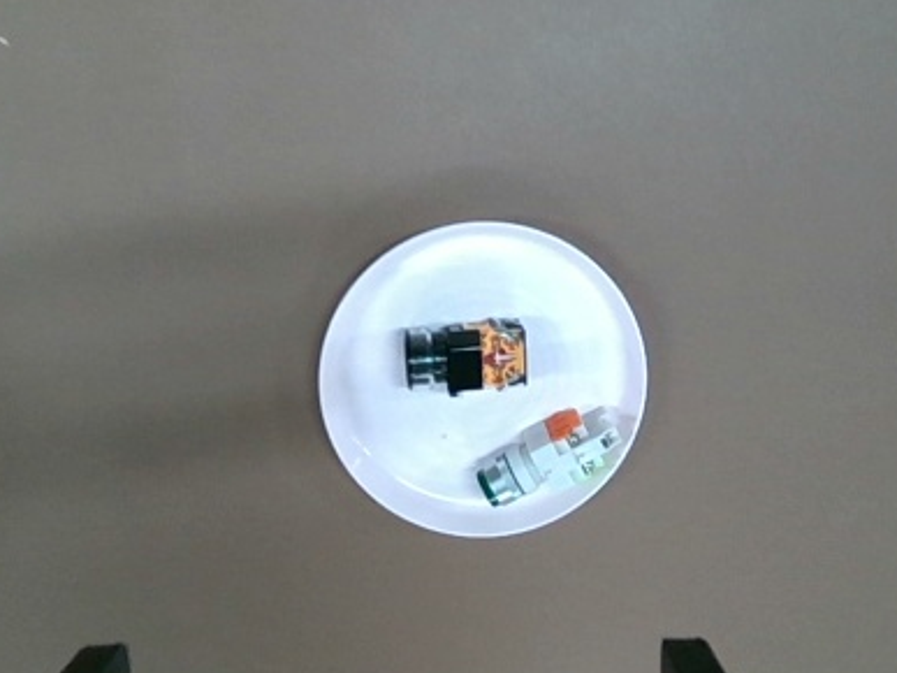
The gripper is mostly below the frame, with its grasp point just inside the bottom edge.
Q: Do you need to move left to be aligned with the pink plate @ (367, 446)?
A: yes
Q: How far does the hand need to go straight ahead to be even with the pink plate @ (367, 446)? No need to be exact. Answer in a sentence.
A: For the fingertips to be even with the pink plate @ (367, 446), the arm must advance 36 centimetres.
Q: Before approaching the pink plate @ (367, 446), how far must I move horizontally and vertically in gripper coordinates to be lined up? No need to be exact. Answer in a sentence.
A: To line the gripper up with the pink plate @ (367, 446) in its own frame, it should move 4 centimetres to the left and 5 centimetres down.
